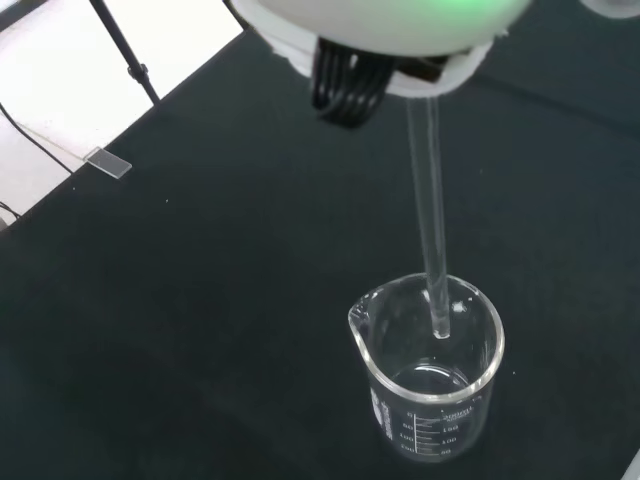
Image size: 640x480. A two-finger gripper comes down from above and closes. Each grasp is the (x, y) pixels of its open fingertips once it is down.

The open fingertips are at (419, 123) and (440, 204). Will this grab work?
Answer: Yes

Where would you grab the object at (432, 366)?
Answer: [[354, 167], [470, 197]]

